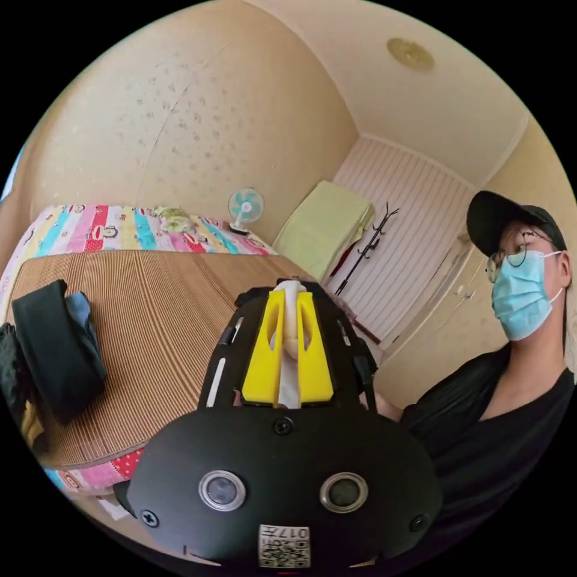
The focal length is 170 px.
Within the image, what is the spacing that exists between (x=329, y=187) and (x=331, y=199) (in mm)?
256

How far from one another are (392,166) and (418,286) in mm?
1988

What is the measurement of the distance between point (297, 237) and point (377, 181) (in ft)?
5.46

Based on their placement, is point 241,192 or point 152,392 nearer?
point 152,392

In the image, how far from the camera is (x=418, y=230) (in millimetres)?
2031

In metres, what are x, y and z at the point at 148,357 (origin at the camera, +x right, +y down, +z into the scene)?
(-0.388, 0.169, 0.344)

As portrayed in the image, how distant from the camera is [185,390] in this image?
34.1 centimetres

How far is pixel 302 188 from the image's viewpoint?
2160 mm

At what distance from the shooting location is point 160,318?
461mm

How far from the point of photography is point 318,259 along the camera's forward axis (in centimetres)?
221.9

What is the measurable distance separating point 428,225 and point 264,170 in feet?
7.95

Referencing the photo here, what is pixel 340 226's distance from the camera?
2104 mm

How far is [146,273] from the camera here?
56.5cm

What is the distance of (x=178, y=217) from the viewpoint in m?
1.08

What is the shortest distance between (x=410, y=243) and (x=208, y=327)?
107.81 inches

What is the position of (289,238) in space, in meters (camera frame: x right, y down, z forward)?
(-0.038, -0.826, 2.384)

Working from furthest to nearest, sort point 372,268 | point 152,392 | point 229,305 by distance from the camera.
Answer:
point 372,268 > point 229,305 > point 152,392

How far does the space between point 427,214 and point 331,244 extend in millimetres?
1663

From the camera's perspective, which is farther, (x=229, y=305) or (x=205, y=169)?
(x=205, y=169)

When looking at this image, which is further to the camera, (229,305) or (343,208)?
(343,208)

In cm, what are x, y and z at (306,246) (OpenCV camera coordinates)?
(19.6, -67.0, 228.4)

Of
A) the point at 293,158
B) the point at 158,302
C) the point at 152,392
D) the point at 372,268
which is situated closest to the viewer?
the point at 152,392

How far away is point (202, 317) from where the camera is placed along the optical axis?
571 millimetres
